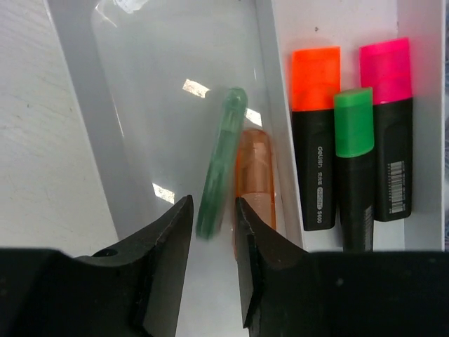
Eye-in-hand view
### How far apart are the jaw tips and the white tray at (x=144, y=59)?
0.091m

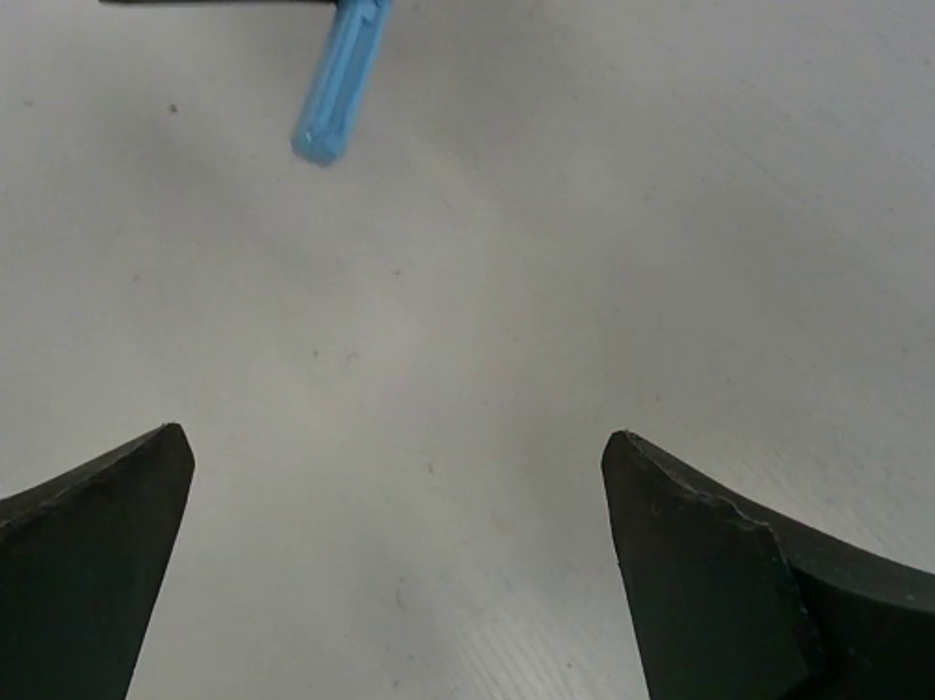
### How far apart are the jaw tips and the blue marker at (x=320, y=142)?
0.091m

